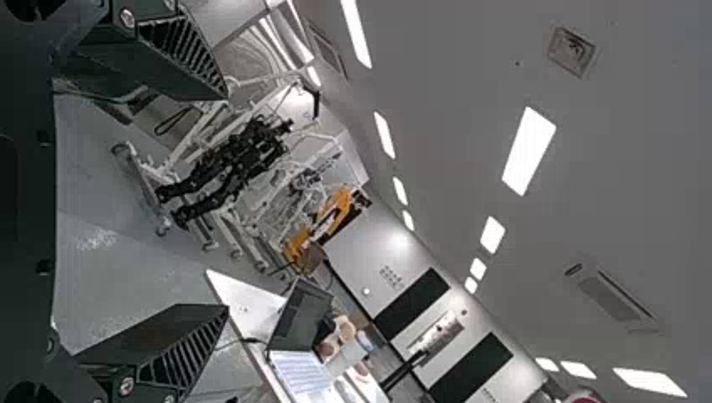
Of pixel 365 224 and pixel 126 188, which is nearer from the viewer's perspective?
pixel 126 188

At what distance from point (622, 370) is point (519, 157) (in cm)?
359.4

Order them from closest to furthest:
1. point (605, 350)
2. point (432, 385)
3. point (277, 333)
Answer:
point (277, 333), point (605, 350), point (432, 385)

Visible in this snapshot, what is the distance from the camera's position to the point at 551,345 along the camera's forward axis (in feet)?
21.41

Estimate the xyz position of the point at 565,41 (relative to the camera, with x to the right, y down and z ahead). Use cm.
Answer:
(115.4, -90.2, 205.2)

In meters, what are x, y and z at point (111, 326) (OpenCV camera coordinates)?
(-1.222, 0.620, 1.766)

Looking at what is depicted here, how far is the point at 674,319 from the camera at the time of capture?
304.8cm

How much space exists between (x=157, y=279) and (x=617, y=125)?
306.5 cm

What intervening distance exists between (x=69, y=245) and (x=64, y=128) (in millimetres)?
1444

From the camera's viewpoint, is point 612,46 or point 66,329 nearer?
point 66,329

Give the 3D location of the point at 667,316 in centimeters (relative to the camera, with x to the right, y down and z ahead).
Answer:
(261.8, 100.1, 309.7)

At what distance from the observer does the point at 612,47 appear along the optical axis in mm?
1859

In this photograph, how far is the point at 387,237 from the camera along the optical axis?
9.14m

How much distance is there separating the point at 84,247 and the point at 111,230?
0.36 meters

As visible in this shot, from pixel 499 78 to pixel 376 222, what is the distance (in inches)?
258.22

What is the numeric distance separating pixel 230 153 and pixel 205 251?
996 mm

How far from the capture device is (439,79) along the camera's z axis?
3534 mm

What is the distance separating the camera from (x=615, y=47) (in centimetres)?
184.8

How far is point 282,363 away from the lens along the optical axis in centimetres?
106.4

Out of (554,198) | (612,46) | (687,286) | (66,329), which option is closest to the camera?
(66,329)

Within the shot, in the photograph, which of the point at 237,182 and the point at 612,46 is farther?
the point at 237,182

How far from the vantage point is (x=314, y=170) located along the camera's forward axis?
4.66m

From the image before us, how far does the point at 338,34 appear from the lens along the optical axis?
4.83 m
